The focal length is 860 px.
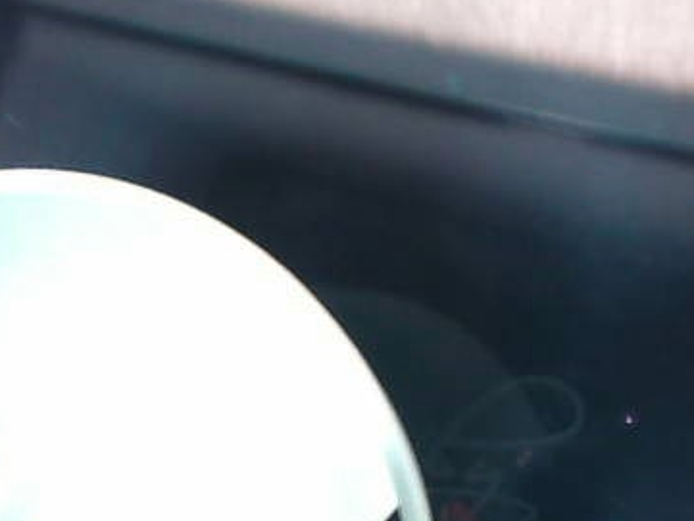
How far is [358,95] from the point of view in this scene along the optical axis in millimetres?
176

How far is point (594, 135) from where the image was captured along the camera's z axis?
0.160 metres

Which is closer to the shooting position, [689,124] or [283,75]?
[689,124]

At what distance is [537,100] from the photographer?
165 mm

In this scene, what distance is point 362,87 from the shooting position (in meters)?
0.176

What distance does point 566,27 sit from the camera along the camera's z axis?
167 millimetres

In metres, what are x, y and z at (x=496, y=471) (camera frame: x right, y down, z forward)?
(0.028, 0.039, 0.156)

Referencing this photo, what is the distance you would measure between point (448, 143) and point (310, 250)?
0.113 ft

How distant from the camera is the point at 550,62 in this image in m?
0.167

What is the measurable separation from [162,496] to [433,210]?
0.074 m

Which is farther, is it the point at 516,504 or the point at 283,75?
the point at 283,75

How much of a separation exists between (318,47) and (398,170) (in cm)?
3.1

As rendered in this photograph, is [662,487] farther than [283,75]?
No

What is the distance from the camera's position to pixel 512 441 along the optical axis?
156 millimetres

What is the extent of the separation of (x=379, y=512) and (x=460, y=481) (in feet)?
0.099

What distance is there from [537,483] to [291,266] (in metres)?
0.064

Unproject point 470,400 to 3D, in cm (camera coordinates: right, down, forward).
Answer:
(2.3, 2.6, 16.0)

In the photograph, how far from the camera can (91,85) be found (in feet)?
0.641

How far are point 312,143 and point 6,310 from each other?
65mm

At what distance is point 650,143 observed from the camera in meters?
0.156

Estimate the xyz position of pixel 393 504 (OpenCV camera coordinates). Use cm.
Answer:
(0.6, 3.2, 11.2)
